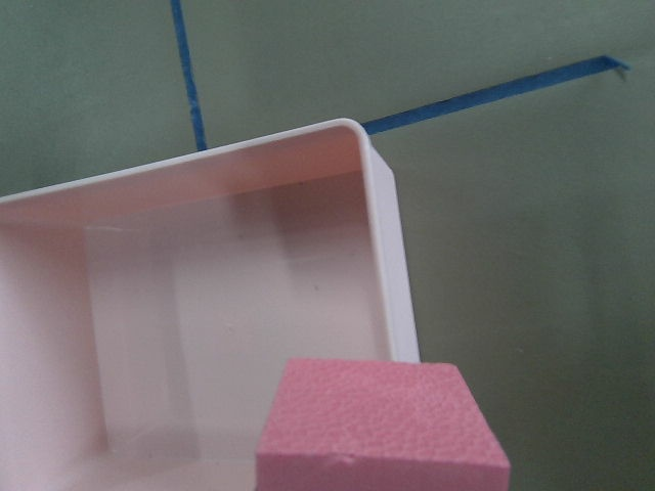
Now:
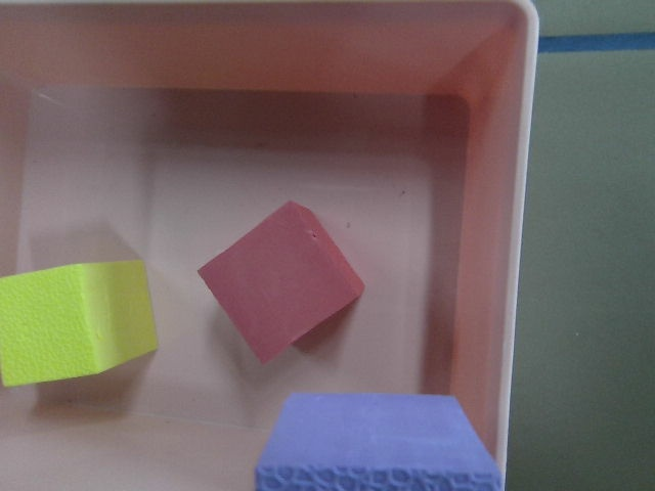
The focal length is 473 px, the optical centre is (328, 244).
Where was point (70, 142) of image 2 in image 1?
[112, 260]
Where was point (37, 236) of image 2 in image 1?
[105, 336]
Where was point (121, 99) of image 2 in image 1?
[140, 220]
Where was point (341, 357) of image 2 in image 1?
hidden
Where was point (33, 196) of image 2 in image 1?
[96, 306]
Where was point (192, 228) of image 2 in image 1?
[209, 309]
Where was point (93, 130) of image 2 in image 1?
[126, 248]
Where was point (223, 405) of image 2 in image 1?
hidden
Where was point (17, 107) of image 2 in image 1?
[72, 244]
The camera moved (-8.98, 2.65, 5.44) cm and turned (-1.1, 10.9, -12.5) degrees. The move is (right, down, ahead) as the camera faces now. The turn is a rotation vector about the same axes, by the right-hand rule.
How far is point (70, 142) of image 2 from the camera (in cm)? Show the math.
In image 1: (112, 260)
Lens distortion: small
Corrected for the turn = (112, 260) rotated by (1.1, -10.9, 12.5) degrees = (-5, 189)
Disparity in x = -5 − 70 = -75 px
Pixels from centre = -5 − 328 = -333 px
Depth = (focal length × move right − pixels from centre × move ahead) / disparity = (473 × (-8.98) − (-333) × 5.44) / (-75) = (-4247.54 − (-1811.52)) / (-75) = -2436.02 / (-75) = 32.5 cm
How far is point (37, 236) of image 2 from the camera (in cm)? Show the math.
In image 1: (105, 336)
Lens distortion: small
Corrected for the turn = (105, 336) rotated by (1.1, -10.9, 12.5) degrees = (-32, 270)
Disparity in x = -32 − 37 = -69 px
Pixels from centre = -32 − 328 = -360 px
Depth = (focal length × move right − pixels from centre × move ahead) / disparity = (473 × (-8.98) − (-360) × 5.44) / (-69) = (-4247.54 − (-1958.4)) / (-69) = -2289.14 / (-69) = 33.2 cm
